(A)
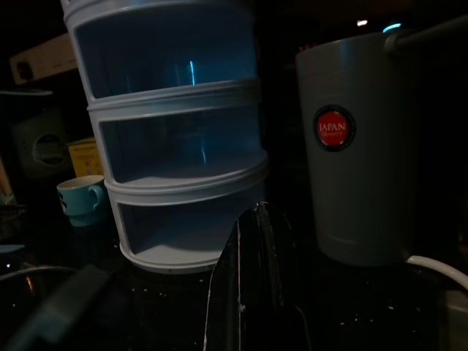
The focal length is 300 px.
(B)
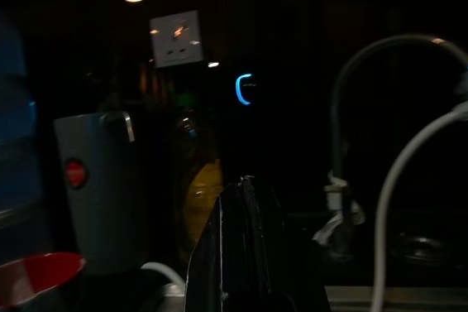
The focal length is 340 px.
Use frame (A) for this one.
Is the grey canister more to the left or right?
right
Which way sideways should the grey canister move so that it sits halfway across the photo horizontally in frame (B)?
right
